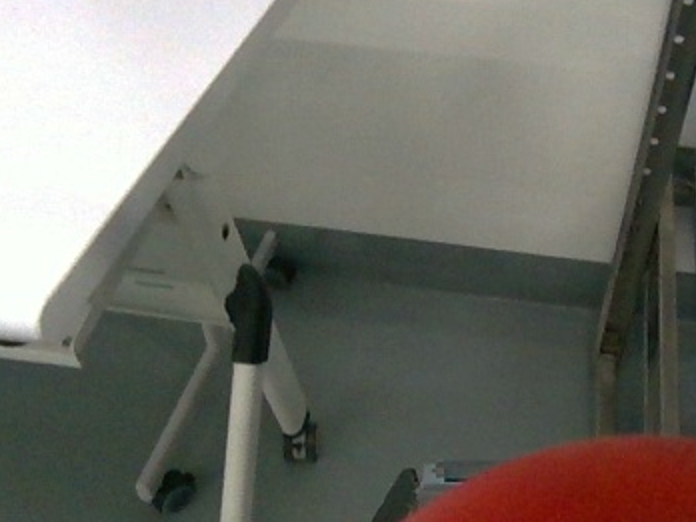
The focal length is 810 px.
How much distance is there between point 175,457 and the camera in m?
1.26

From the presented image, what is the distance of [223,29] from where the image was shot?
724 millimetres

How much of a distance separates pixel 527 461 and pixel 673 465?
1.4cm

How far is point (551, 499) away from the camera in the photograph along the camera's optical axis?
0.07 m

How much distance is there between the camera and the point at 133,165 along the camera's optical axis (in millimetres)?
570

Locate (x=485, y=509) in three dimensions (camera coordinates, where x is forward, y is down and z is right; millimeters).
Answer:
(71, 23, 12)

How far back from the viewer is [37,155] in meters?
0.59

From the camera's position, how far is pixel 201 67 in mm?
675

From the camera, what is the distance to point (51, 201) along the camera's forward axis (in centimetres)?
54.4

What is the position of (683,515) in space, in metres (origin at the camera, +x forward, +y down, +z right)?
(0.066, 0.022, 0.029)

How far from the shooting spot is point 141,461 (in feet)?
4.12

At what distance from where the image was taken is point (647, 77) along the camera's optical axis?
3.709 feet

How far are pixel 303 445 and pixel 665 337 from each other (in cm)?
54.3

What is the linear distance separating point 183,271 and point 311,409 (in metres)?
0.44

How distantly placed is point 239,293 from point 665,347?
0.51m

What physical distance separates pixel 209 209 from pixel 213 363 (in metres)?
0.54

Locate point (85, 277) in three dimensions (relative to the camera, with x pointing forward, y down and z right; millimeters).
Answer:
(507, 11, -152)
